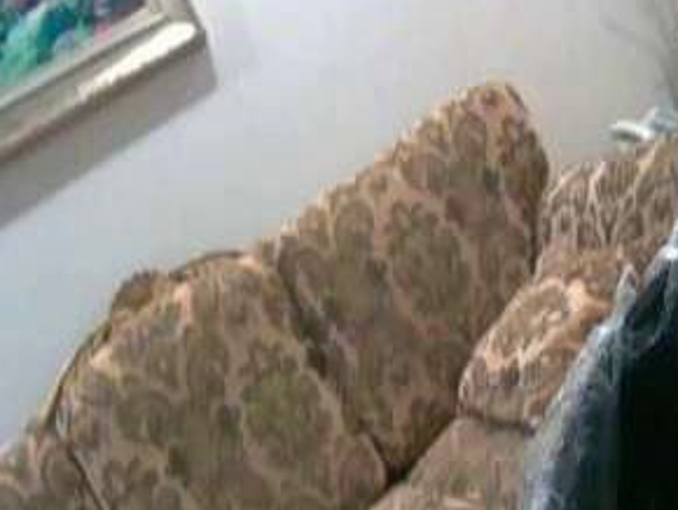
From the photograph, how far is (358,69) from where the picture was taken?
2.320m

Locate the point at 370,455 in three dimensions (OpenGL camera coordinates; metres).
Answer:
(0.077, -0.356, -1.810)

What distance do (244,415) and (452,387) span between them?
494mm

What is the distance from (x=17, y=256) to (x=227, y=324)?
1.743ft

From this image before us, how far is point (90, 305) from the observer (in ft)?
6.659

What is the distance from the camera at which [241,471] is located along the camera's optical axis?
68.73 inches

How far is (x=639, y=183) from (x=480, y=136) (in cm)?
50.2

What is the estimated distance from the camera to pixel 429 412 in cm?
184.0

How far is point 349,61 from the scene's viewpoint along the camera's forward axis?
2310 millimetres

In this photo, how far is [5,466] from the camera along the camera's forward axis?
5.591 feet

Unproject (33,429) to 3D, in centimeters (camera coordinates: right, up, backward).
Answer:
(-63.8, -28.5, -176.6)

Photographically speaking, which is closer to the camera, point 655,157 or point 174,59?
point 655,157

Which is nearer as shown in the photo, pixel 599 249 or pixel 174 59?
pixel 599 249

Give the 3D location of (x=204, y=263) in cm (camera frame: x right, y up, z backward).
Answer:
(-30.9, -1.9, -192.6)

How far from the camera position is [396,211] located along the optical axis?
76.79 inches

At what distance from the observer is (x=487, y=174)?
202.2 cm

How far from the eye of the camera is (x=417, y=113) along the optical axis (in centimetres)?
234.6

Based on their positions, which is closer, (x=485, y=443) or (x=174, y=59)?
(x=485, y=443)

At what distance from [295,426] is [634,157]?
0.924 metres

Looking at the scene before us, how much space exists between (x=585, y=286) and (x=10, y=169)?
1.370m

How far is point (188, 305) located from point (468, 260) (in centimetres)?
68.1
